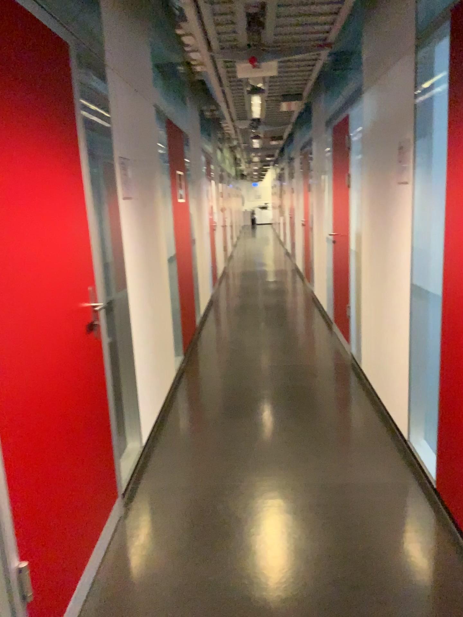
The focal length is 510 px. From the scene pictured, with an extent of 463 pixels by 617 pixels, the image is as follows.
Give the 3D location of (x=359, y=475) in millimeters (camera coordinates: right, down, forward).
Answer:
(672, 904, 2674)

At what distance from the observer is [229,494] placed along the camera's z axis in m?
2.56

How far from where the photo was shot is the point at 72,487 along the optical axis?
189 centimetres

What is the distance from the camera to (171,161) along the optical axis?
453 cm

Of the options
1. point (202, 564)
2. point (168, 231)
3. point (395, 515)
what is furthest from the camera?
point (168, 231)

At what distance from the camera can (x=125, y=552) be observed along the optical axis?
217cm

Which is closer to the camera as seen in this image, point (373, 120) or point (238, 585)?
point (238, 585)

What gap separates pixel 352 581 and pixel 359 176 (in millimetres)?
2466

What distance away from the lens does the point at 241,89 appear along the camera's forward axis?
402cm

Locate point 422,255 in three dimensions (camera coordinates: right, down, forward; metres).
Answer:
(0.97, -0.24, 2.61)

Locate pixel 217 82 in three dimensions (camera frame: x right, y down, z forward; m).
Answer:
(-0.10, -1.60, 3.73)

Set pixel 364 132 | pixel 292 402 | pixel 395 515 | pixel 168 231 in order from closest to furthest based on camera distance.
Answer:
pixel 395 515
pixel 364 132
pixel 292 402
pixel 168 231

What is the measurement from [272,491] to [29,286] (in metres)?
1.62

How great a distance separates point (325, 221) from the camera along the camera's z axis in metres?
4.98

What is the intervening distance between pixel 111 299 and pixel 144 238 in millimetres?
897

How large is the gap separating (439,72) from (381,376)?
1.81 metres

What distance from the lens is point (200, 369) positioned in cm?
449

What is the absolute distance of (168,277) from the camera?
4.29 meters

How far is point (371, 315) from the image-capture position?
3.41 meters

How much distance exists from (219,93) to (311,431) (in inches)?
107

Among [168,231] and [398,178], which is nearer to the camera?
[398,178]

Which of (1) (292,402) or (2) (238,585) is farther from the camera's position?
(1) (292,402)

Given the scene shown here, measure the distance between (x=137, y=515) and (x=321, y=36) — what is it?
272 cm
